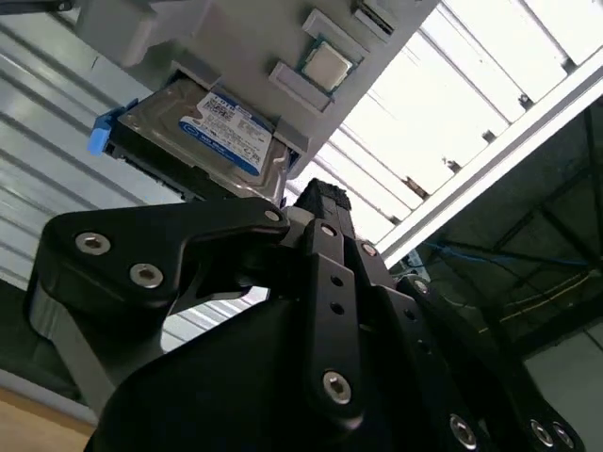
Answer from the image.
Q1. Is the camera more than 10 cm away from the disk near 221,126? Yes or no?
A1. yes

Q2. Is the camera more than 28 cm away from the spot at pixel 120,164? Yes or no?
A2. yes

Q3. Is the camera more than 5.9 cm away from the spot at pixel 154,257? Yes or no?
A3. yes

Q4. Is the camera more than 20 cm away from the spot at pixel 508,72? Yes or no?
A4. yes

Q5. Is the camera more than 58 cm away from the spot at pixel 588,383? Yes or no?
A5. yes

